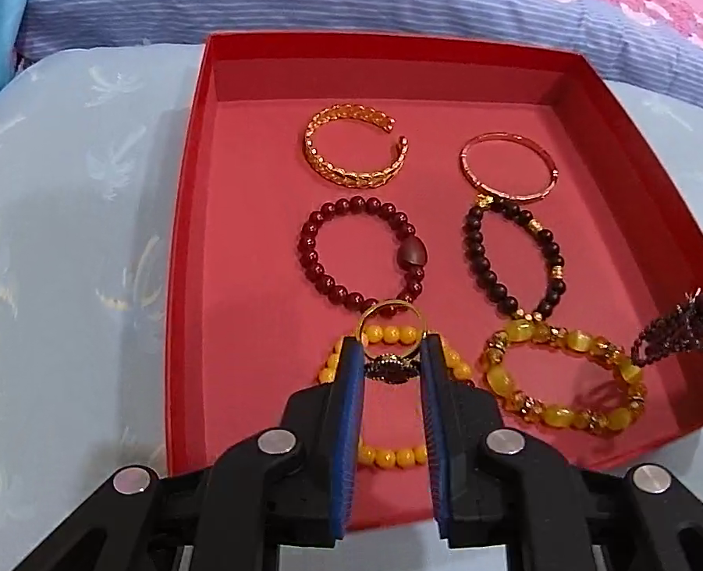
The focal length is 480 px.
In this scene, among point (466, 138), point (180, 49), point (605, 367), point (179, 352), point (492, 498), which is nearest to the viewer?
point (492, 498)

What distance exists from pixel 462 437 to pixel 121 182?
22.4cm

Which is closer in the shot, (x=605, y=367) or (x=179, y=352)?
(x=179, y=352)

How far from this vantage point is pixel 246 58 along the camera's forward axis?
24.5 centimetres

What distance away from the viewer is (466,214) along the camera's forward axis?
24.0 cm

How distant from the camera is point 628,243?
244 millimetres

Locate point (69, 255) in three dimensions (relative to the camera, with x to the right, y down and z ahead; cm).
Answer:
(-13.9, -1.1, 20.8)

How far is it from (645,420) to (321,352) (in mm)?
154

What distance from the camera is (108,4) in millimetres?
303

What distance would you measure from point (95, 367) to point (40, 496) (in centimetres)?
6.3

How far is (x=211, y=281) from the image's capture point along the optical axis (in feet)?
0.687

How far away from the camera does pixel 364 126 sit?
0.269 m

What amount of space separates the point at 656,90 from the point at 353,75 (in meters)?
0.315

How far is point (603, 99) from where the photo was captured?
25.0 centimetres

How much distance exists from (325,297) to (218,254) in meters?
0.054

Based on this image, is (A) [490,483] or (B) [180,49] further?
(B) [180,49]

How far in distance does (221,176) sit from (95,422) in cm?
13.7

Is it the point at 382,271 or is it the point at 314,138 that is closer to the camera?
the point at 382,271

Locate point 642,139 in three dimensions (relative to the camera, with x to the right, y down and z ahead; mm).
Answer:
(163, -78, 224)

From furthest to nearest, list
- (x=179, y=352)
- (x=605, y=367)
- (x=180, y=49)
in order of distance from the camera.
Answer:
(x=180, y=49), (x=605, y=367), (x=179, y=352)

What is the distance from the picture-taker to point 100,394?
179 mm

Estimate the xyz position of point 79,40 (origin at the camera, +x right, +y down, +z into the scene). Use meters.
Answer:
(-0.238, -0.197, 0.322)

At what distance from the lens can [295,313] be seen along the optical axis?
0.207 m
